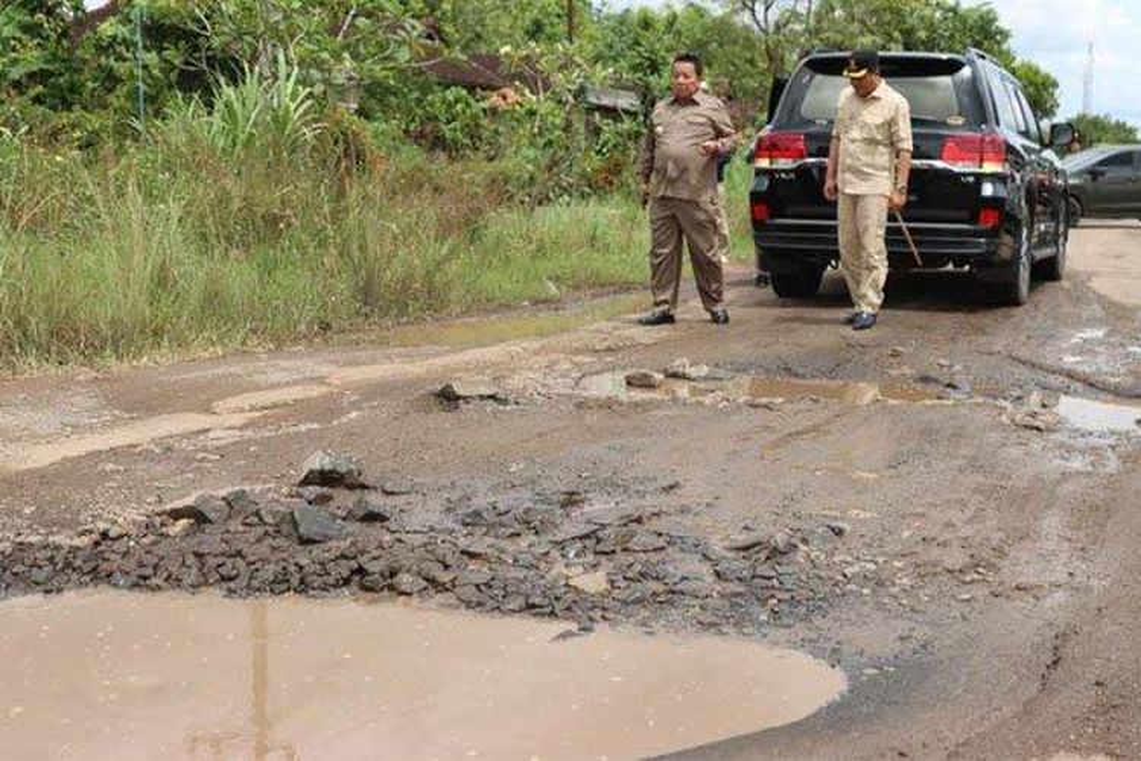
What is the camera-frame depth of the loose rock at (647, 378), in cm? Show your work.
Opposite edges: (624, 378), (664, 380)
Physical span across the line of sight ≈ 19.6 cm
Span in the image = √((664 - 624)² + (380 - 378)²) = 40 px
Focal length ≈ 1400 px
Depth = focal length × physical span / span in the image = 1400 × 19.6 / 40 = 686.0 cm
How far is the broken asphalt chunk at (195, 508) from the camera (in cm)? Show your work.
Opposite edges: (163, 509), (229, 509)
Physical span across the line of sight ≈ 21.3 cm
Span in the image = 229 - 163 = 66 px
Depth = focal length × physical span / span in the image = 1400 × 21.3 / 66 = 451.8 cm
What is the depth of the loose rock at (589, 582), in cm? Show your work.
Opposite edges: (568, 584), (609, 581)
Physical span across the line of sight ≈ 11.8 cm
Span in the image = √((609 - 568)² + (584 - 581)²) = 41 px
Depth = focal length × physical span / span in the image = 1400 × 11.8 / 41 = 402.9 cm
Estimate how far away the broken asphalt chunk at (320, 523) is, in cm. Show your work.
Opposite edges: (292, 524), (342, 524)
Physical span across the line of sight ≈ 15.7 cm
Span in the image = 342 - 292 = 50 px
Depth = focal length × physical span / span in the image = 1400 × 15.7 / 50 = 439.6 cm
